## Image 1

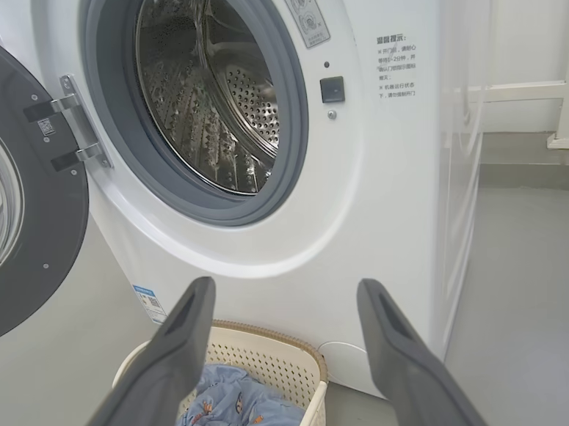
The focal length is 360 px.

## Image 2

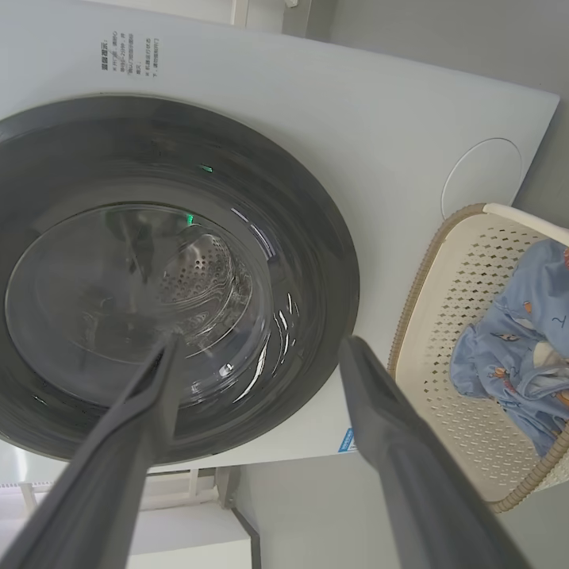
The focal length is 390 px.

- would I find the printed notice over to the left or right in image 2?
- Left
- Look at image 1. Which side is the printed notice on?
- Right
